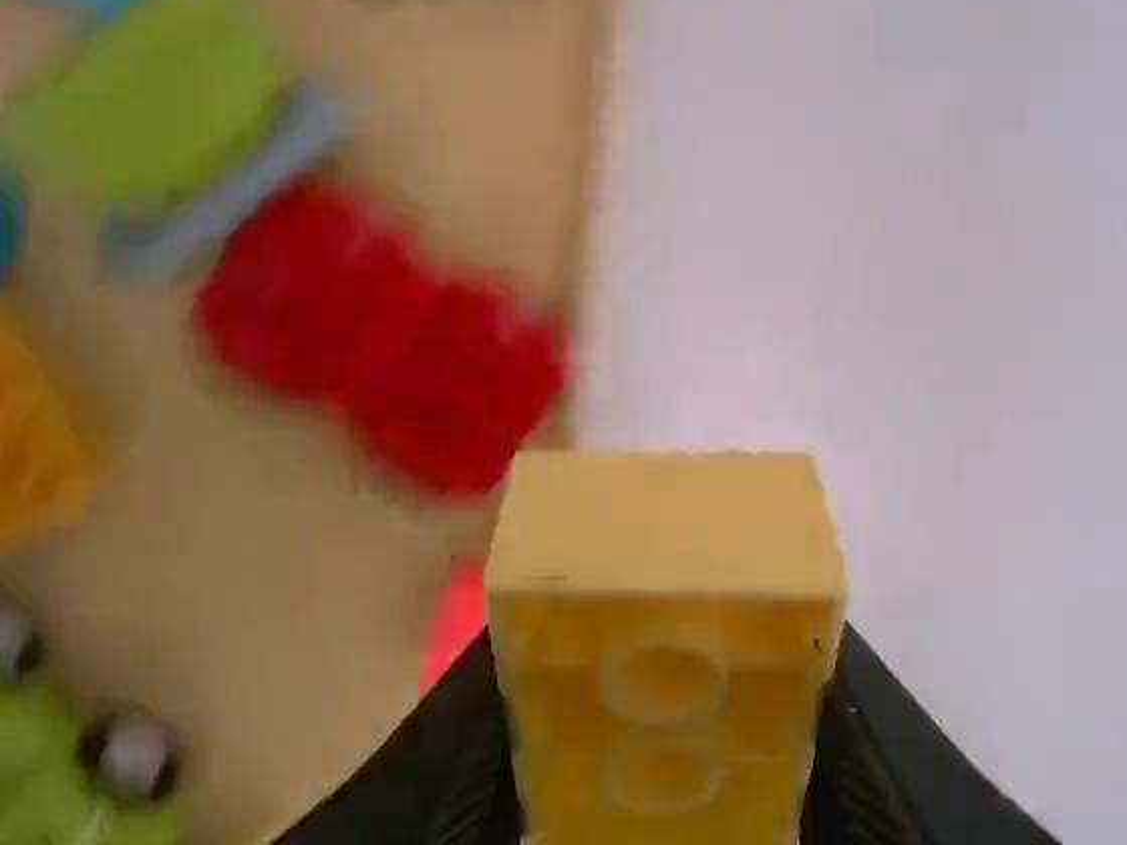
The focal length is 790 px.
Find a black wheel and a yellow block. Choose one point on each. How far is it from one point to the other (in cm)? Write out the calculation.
Black wheel: at (127, 749), depth ~ 22.1 cm
Yellow block: at (51, 471), depth ~ 20.1 cm
Offset across the image ~ 8.2 cm
Depth offset = 22.1 - 20.1 = 2.0 cm
Straight-line distance = sqrt(offset across the image**2 + depth offset**2) = sqrt(8.2**2 + 2.0**2) = 8.4 cm
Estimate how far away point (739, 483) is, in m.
0.078
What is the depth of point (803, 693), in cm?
7.2
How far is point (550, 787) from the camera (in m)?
0.079
